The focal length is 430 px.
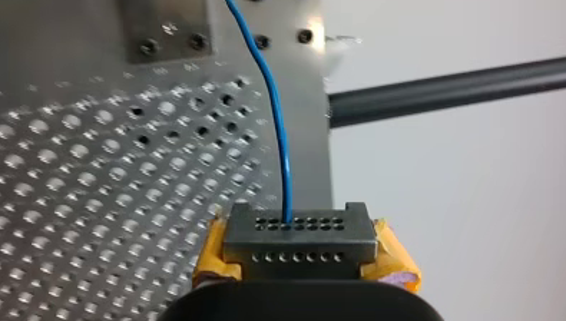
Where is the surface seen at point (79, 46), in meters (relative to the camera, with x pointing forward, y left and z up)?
(0.273, 0.126, 0.070)

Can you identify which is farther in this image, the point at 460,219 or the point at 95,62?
the point at 460,219

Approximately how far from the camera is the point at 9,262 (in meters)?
0.301

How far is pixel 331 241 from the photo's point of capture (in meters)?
0.114

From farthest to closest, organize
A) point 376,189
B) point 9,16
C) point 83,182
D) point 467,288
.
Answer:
1. point 467,288
2. point 376,189
3. point 83,182
4. point 9,16

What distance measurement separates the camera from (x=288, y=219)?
0.405 feet

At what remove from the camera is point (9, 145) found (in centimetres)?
28.0

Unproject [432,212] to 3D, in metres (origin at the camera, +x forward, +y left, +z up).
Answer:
(0.402, -0.140, -0.049)

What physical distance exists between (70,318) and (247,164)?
17.5 centimetres

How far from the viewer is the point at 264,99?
12.03 inches

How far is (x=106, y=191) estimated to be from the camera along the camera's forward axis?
30.4 cm

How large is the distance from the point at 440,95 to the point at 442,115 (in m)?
0.020

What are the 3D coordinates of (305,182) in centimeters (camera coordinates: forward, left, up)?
(33.0, -1.8, -1.7)

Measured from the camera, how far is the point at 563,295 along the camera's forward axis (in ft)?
1.543

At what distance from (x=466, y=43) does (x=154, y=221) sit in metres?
0.290

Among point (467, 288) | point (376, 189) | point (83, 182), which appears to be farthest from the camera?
point (467, 288)

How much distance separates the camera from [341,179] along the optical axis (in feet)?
1.221

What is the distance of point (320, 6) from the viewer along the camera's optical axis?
0.295 m

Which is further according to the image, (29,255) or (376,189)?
(376,189)

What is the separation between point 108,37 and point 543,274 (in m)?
0.471

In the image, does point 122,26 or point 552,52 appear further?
point 552,52

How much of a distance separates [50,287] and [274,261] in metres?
0.264

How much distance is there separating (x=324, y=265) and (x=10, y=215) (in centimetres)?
26.2
